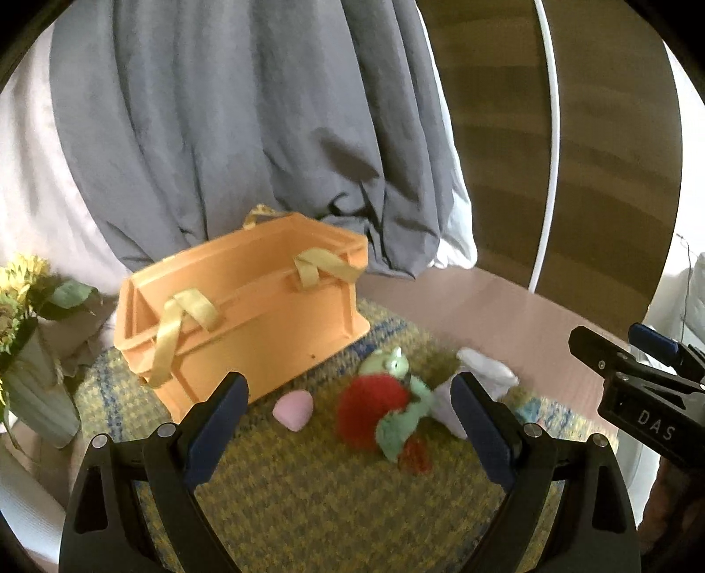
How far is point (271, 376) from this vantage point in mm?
303

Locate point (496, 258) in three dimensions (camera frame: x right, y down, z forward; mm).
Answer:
(305, -85, 497)

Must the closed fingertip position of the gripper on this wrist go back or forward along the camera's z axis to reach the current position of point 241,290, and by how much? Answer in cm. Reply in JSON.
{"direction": "forward", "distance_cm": 9.5}

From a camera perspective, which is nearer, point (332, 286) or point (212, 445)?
point (212, 445)

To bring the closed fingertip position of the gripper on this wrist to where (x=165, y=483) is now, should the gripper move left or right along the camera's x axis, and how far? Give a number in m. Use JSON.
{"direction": "left", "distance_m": 0.046}

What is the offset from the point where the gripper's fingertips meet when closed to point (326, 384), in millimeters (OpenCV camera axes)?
(-26, 66, 180)

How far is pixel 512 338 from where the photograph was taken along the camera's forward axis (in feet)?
1.16

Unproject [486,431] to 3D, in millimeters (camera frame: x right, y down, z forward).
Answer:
(45, 43, 73)

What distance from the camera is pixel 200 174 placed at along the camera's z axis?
0.35m

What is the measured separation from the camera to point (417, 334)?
373mm

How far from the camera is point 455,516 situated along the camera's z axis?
16.4cm

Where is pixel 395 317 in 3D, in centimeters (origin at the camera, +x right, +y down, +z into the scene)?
(7.0, 2.8, 41.1)

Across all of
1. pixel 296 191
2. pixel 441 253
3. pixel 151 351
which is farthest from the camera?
pixel 441 253

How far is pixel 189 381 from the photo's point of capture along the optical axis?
0.23m

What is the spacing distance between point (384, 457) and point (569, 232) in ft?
1.50

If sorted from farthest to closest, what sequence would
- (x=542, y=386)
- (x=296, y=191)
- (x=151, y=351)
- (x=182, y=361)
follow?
(x=296, y=191), (x=542, y=386), (x=182, y=361), (x=151, y=351)

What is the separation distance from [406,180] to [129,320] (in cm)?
45.8

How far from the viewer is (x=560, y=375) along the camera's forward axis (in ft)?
0.91

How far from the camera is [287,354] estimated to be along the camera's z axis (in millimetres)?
308

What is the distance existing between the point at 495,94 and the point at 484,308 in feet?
1.32

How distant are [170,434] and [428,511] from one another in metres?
0.22

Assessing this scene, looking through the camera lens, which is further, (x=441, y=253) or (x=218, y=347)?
(x=441, y=253)

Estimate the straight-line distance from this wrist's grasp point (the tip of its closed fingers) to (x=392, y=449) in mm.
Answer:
133

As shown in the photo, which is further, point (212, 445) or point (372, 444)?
point (372, 444)

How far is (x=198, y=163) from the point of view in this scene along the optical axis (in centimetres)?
34.2

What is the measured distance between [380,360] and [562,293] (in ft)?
1.28

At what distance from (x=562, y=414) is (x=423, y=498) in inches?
7.57
